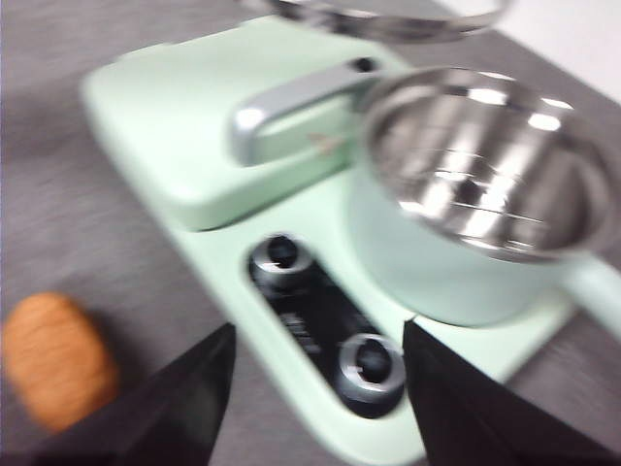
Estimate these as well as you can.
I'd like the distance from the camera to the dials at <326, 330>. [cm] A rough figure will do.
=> 27 cm
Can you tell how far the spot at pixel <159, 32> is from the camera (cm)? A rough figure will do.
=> 53 cm
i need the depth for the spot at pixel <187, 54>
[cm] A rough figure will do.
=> 37 cm
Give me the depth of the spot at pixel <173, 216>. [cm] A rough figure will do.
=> 30 cm
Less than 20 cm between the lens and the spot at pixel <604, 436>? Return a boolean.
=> false
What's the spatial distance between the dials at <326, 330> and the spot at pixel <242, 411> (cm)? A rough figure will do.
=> 8 cm
